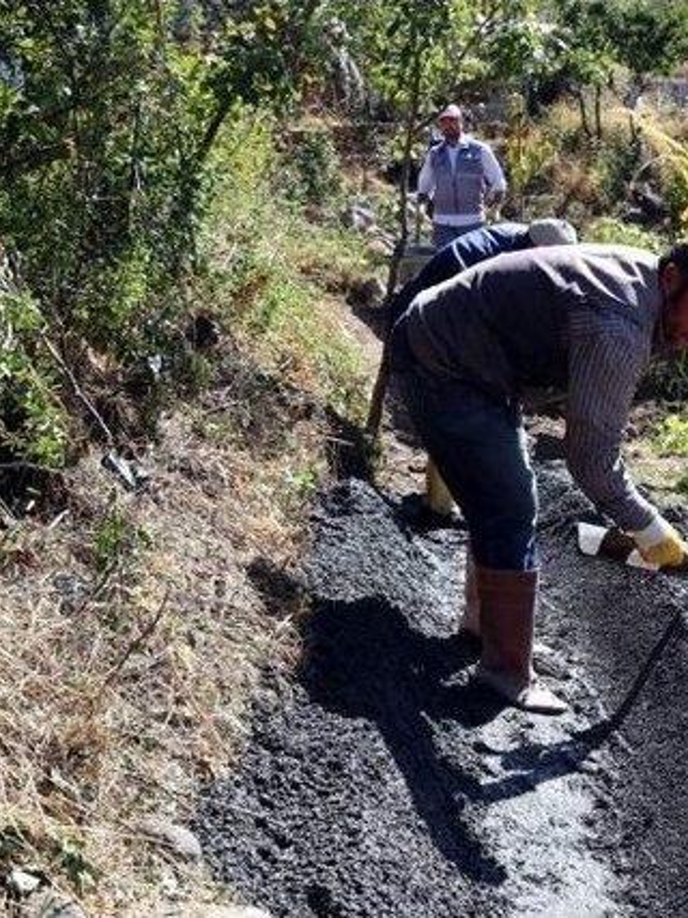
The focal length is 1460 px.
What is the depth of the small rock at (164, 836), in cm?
344.7
